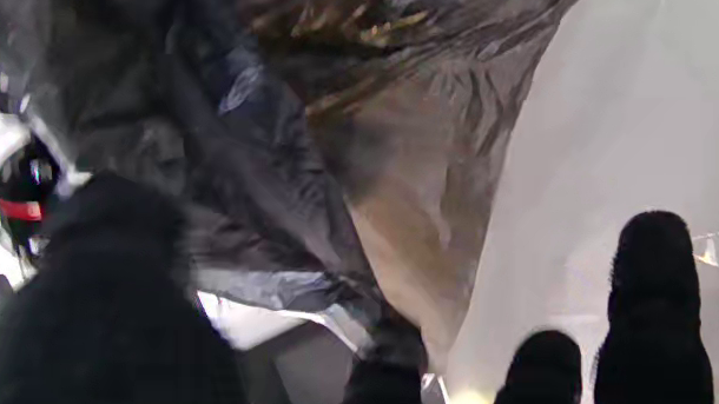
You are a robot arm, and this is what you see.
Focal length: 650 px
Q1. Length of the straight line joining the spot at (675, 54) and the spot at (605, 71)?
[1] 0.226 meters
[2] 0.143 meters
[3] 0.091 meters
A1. 3

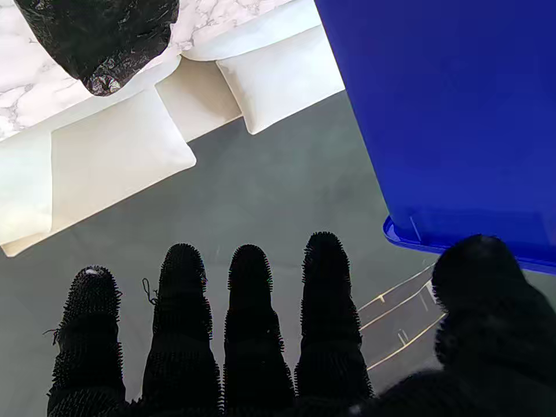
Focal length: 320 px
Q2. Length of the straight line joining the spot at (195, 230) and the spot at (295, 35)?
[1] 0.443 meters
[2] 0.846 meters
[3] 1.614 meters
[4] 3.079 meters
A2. 1

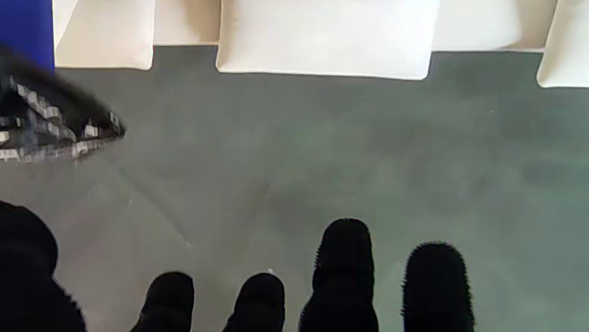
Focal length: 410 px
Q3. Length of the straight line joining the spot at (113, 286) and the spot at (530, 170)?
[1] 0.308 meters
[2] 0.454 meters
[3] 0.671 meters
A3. 3

